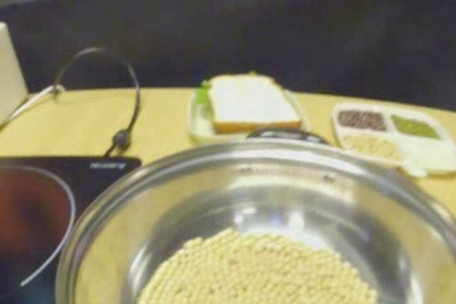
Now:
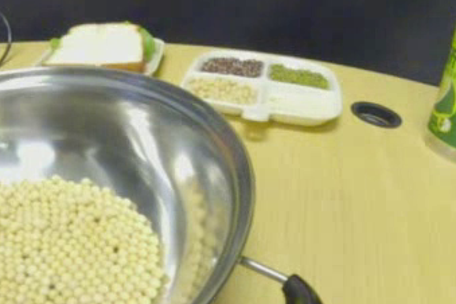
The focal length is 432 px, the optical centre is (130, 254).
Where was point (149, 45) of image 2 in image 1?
[288, 98]
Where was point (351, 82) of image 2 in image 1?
[452, 129]
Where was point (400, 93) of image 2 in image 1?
out of view
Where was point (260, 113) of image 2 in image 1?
[415, 169]
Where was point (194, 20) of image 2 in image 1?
[297, 65]
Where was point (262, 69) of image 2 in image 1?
[385, 120]
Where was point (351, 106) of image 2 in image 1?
out of view
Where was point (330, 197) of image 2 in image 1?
out of view
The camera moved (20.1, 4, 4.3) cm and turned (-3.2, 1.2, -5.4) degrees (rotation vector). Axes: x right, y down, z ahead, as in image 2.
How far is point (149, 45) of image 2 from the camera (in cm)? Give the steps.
Match in image 1: (288, 98)
Lens distortion: too large to triangulate
Depth ≈ 46.9 cm
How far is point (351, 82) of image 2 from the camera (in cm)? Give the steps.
Match in image 1: (452, 129)
Lens distortion: too large to triangulate
Depth ≈ 43.2 cm
